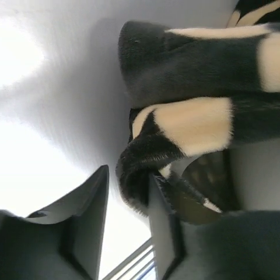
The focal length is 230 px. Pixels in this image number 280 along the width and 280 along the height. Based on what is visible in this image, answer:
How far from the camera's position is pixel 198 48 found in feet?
0.443

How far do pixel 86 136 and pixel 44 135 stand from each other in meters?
0.044

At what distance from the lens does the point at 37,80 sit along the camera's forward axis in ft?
0.604

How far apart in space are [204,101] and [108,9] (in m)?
0.143

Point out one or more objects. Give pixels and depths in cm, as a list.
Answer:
- pillowcase (192, 87): 13.4 cm

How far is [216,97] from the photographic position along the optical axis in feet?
0.422

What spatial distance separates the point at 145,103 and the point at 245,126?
6.8cm

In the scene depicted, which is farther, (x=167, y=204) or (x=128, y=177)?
(x=128, y=177)

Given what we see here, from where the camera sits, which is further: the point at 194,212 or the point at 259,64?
the point at 259,64

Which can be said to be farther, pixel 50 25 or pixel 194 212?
pixel 50 25

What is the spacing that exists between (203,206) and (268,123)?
0.189ft

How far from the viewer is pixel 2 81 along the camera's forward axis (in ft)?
0.548

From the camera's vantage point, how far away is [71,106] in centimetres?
21.3

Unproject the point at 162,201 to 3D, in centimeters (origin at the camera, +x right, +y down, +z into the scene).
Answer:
(0.9, 2.4, 8.9)

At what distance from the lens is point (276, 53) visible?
11.4 centimetres

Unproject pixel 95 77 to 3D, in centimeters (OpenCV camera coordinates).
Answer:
(-4.3, -6.0, 22.1)

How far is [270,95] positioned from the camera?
116mm

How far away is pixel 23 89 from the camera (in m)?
0.179
